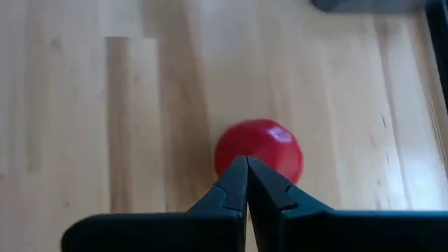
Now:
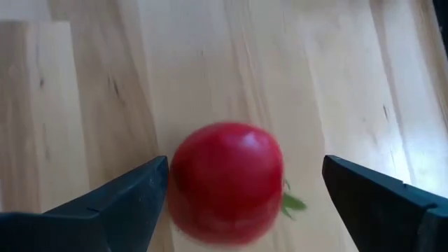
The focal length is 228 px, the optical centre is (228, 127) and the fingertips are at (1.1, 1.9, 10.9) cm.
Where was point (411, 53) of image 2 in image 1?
[409, 76]
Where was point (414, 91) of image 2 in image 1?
[410, 106]
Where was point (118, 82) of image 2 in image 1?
[186, 83]
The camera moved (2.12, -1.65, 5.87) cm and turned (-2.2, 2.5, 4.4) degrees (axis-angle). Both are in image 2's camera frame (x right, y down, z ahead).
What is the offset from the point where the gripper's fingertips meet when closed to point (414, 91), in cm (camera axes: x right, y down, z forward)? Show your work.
In image 1: (410, 106)
Lens distortion: small
Without the rotation = (410, 106) rotated by (2.2, -2.5, -4.4) degrees = (393, 85)
Shift in x = 393 − 414 = -21 px
Pixels from centre = 393 − 228 = 165 px
Depth = (focal length × move right − pixels from centre × move ahead) / shift = (228 × 2.12 − 165 × 5.87) / (-21) = (483.36 − 968.55) / (-21) = -485.19 / (-21) = 23.1 cm
Right of the camera ≈ 19.2 cm
Down from the camera ≈ -3.7 cm
Offset = (right, down, depth) − fingertips = (19.2, -3.7, 23.1) − (1.1, 1.9, 10.9) = (18.1, -5.6, 12.2) cm
Is that point where the fingertips would close? no
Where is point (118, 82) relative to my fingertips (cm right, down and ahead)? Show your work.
In image 1: (186, 83)
Lens distortion: small
Without the rotation = (186, 83) rotated by (2.2, -2.5, -4.4) degrees = (172, 77)
Shift in x = 172 − 118 = 54 px
Pixels from centre = 172 − 228 = -56 px
Depth = (focal length × move right − pixels from centre × move ahead) / shift = (228 × 2.12 − (-56) × 5.87) / 54 = (483.36 − (-328.72)) / 54 = 812.08 / 54 = 15.0 cm
Right of the camera = (x − centre x) × depth / focal length = (118 − 228) × 15.0 / 228 = -7.2 cm
Down from the camera = (y − centre y) × depth / focal length = (82 − 127) × 15.0 / 228 = -3.0 cm
Offset = (right, down, depth) − fingertips = (-7.2, -3.0, 15.0) − (1.1, 1.9, 10.9) = (-8.3, -4.9, 4.1) cm
Is that point where the fingertips would close? no
